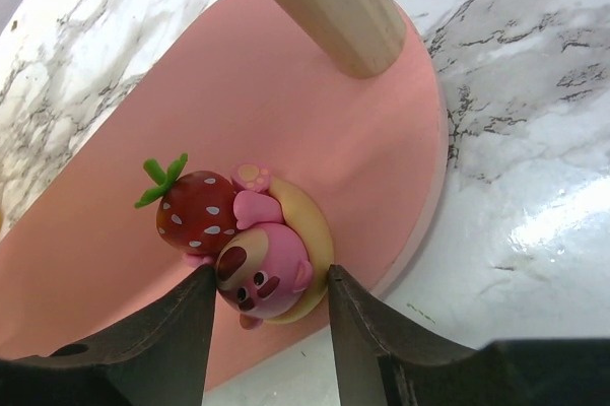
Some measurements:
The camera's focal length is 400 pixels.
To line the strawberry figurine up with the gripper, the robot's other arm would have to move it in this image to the right.
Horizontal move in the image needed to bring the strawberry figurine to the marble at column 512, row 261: right.
